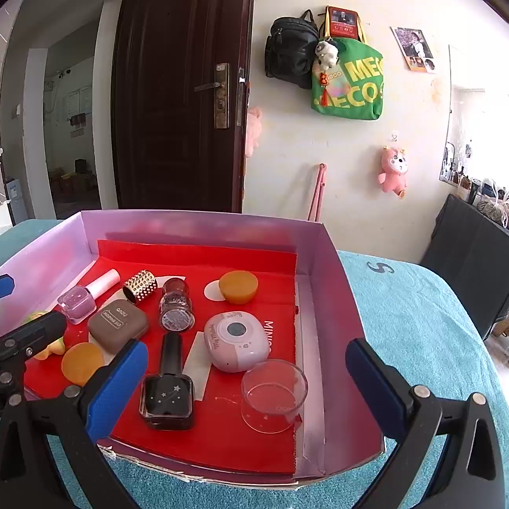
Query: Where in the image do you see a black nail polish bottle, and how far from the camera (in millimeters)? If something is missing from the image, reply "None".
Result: (x=168, y=385), 133 mm
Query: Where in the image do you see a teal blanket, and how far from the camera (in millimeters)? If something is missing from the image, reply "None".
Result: (x=421, y=320), 211 mm
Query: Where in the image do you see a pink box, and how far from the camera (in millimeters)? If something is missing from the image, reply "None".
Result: (x=339, y=297), 160 mm
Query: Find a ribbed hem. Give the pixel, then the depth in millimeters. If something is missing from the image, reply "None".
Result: None
